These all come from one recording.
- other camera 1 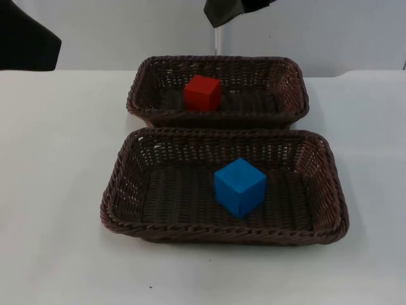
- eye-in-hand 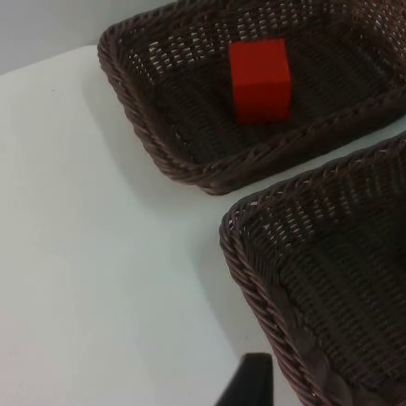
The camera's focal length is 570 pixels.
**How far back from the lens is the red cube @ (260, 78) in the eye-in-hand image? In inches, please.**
Roughly 19.0 inches.

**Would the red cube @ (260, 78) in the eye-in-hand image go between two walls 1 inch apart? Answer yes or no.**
no

